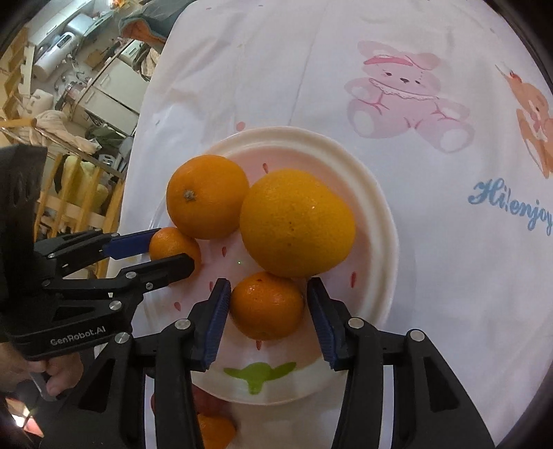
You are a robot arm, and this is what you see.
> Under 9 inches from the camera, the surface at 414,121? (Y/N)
Y.
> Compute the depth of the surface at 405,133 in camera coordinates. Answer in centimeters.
11.6 centimeters.
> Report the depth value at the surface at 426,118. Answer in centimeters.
10.8 centimeters.
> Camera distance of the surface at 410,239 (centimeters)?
10.1 centimeters.
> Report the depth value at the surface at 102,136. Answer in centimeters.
146.5 centimeters.
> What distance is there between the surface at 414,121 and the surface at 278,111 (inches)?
4.5 inches.
